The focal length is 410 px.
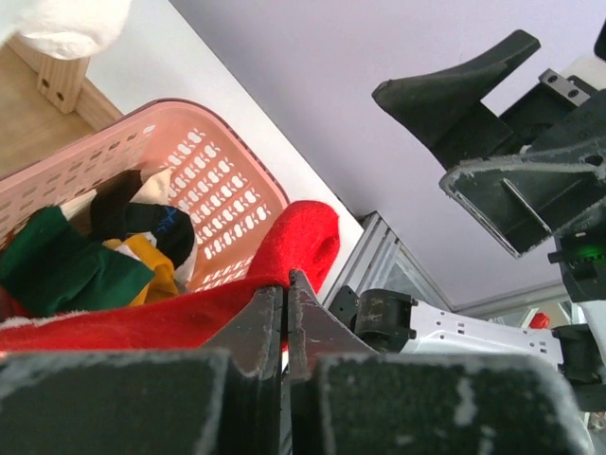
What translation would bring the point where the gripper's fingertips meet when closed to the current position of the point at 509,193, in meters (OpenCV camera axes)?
(0.119, -0.037, 0.076)

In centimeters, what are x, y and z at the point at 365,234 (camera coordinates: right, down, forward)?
(12.1, 1.4, 80.8)

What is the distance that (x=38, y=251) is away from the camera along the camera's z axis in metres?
0.360

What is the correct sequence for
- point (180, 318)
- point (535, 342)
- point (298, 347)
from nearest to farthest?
point (298, 347)
point (180, 318)
point (535, 342)

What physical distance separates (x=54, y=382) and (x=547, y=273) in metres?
0.890

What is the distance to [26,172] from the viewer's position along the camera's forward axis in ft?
0.961

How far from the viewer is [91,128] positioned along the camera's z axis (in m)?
0.513

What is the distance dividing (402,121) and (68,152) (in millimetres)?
261

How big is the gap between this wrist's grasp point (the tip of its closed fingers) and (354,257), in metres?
0.619

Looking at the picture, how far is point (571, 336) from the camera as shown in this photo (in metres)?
0.507

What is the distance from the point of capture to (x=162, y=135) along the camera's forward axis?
0.430 metres

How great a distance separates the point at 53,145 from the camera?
47.6cm

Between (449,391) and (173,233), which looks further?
(173,233)

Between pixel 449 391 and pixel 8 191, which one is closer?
pixel 449 391

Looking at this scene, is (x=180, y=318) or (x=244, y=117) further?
(x=244, y=117)

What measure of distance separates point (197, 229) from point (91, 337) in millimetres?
372

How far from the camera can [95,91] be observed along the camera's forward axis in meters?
0.487

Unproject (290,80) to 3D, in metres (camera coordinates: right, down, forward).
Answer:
(-0.025, -0.274, 0.757)

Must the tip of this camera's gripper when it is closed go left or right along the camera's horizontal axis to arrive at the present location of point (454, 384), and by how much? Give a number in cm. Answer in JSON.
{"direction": "right", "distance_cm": 1.8}

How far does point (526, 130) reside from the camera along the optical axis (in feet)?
0.941

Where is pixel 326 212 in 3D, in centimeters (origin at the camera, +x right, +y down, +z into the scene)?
(1.0, -0.6, 18.0)

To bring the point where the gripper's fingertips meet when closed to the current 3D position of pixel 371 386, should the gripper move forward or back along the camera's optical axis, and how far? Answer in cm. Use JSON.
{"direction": "back", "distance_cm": 11.6}

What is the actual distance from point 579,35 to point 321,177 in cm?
47.7

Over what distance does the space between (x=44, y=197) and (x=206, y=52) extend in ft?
1.543

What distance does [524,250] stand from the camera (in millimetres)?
242

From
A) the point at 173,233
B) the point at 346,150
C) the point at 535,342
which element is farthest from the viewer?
the point at 346,150

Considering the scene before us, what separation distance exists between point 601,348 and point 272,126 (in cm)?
58.0
